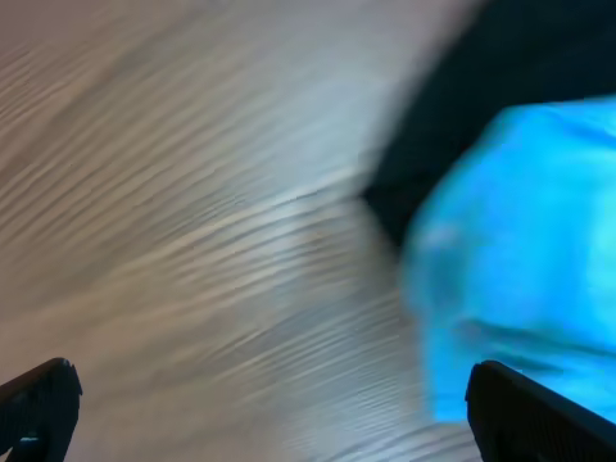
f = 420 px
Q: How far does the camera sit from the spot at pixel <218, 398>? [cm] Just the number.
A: 27.2
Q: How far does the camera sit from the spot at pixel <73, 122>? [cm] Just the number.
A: 26.3
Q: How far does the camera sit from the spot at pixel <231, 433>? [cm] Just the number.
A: 27.4
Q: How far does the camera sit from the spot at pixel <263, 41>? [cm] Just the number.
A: 23.9
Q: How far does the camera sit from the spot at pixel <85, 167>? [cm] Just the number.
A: 26.6
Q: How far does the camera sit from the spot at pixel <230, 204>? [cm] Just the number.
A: 25.5
